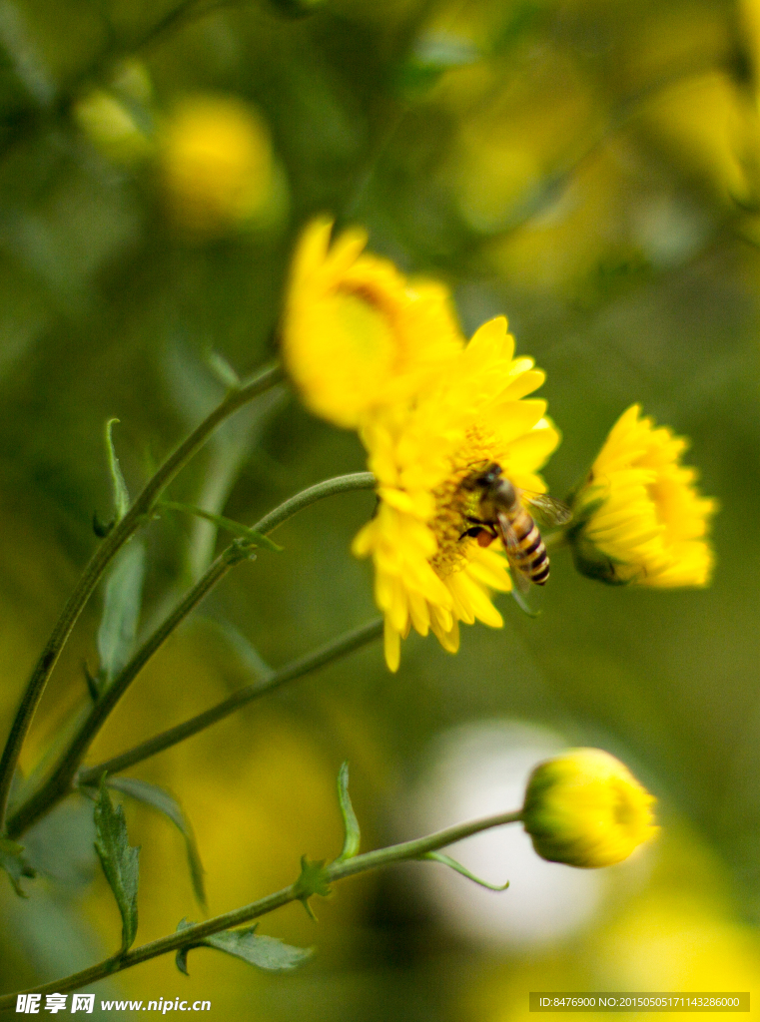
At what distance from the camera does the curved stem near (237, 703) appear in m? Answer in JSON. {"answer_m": 0.116}
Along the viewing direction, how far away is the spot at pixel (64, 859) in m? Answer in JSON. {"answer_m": 0.125}
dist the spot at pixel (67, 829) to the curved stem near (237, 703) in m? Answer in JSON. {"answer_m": 0.026}
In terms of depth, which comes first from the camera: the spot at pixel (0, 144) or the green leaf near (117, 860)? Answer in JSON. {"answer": "green leaf near (117, 860)"}
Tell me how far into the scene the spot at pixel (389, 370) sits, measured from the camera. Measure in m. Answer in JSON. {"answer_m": 0.109}
